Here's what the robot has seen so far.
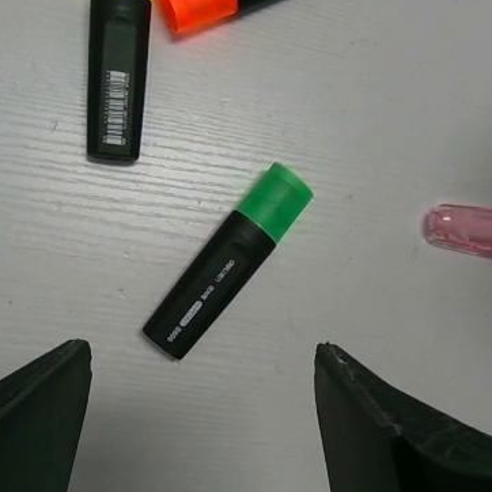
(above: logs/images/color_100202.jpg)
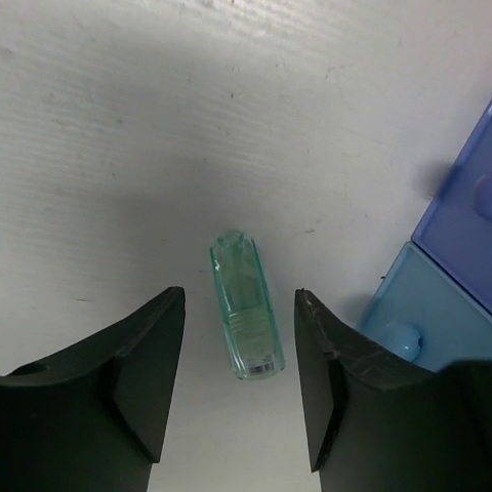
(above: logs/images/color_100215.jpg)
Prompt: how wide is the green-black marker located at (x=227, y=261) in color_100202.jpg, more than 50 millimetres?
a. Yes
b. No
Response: b

